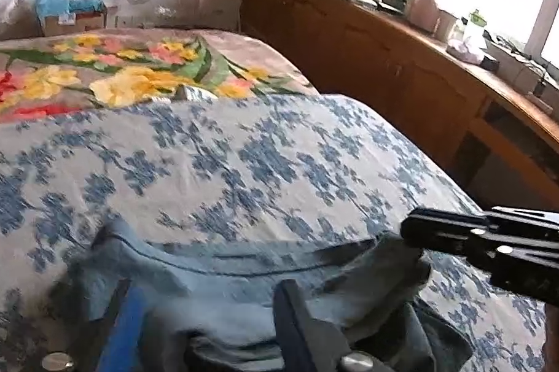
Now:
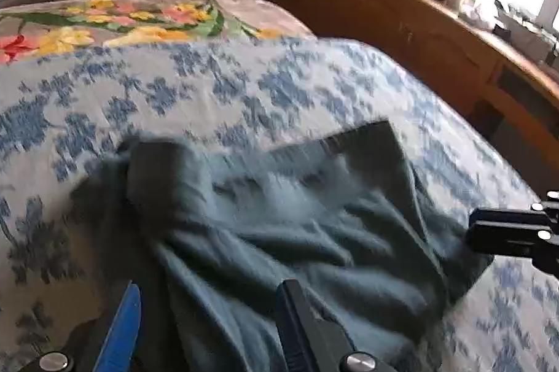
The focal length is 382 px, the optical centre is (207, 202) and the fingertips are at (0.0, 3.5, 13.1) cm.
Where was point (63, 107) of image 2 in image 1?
[41, 184]
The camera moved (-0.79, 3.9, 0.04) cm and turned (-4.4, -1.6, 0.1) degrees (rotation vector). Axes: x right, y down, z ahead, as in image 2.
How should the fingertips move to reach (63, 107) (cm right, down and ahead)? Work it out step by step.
Same point in image 1: (41, 184)
Lens distortion: too large to triangulate
Depth by eye ≈ 27.0 cm
Right of the camera ≈ -11.0 cm
Down from the camera ≈ -7.3 cm
From the fingertips = (right, down, depth) − fingertips = (-11.0, -7.3, 27.0) − (0.0, 3.5, 13.1) = (-11.0, -10.8, 13.9) cm
Would the fingertips close on that exact spot? no
